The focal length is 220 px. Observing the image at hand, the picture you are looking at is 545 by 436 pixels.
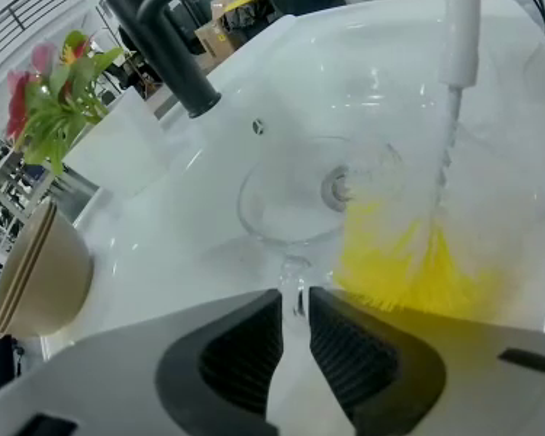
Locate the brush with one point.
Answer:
(420, 268)

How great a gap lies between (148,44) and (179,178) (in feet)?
0.434

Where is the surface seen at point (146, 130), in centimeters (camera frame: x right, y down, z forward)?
(-10.6, -6.9, 16.0)

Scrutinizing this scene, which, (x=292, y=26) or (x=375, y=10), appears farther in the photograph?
(x=292, y=26)

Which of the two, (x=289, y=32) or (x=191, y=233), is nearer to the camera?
(x=191, y=233)

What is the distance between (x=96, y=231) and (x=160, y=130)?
0.382 ft

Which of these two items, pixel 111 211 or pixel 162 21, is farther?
pixel 111 211

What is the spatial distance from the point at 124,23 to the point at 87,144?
0.120m

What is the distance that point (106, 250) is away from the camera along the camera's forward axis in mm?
164

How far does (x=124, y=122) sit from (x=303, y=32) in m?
0.284

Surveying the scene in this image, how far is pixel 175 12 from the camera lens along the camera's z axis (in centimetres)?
251.5

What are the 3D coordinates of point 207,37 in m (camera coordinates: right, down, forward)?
(-0.826, -2.100, 2.028)

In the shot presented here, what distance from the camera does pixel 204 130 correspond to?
0.655 feet

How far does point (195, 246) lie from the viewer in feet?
0.421

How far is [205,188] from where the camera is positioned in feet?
0.502

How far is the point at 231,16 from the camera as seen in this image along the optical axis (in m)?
1.493

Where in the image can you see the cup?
(301, 204)

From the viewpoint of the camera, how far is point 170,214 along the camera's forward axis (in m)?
0.154

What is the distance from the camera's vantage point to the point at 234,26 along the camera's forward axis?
1577 millimetres
